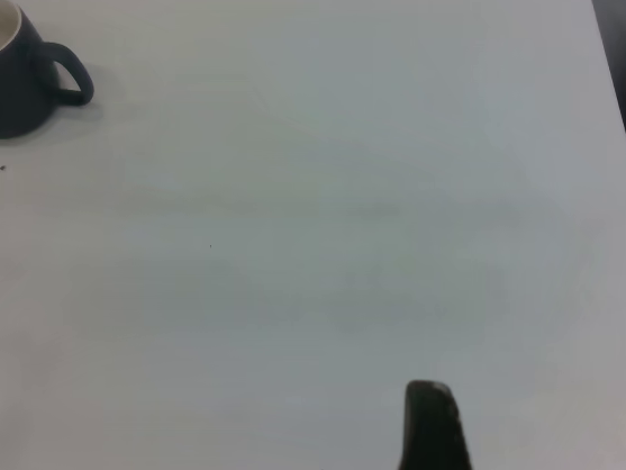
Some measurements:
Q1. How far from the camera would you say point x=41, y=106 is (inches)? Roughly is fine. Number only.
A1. 22

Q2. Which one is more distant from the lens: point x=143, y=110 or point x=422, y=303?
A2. point x=143, y=110

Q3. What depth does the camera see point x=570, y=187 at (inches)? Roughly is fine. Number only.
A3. 21

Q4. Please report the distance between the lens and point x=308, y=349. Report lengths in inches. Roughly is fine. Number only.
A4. 19

